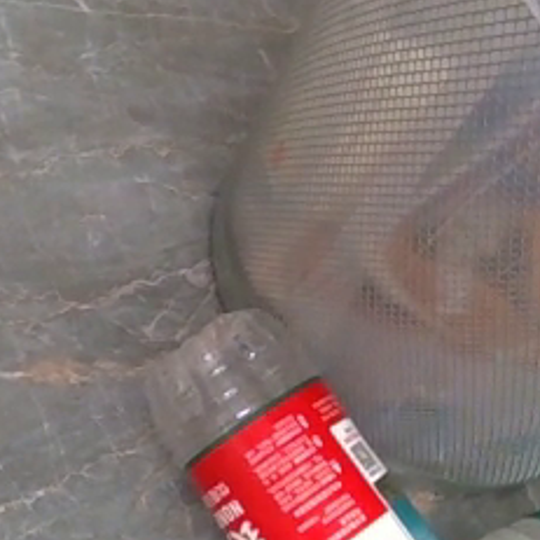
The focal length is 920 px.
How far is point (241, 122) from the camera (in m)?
0.47
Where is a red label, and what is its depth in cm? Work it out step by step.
Location: (281, 487)
Edge pixels: (225, 531), (344, 451)
Size in pixels = √((344 - 225)² + (531 - 451)²) = 143 px
Actual size ≈ 5.0 cm
Distance from the camera = focal length · actual size / size in pixels = 920 · 5.0 / 143 = 32.2 cm
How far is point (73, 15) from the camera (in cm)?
46.5
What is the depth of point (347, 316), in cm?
33.9
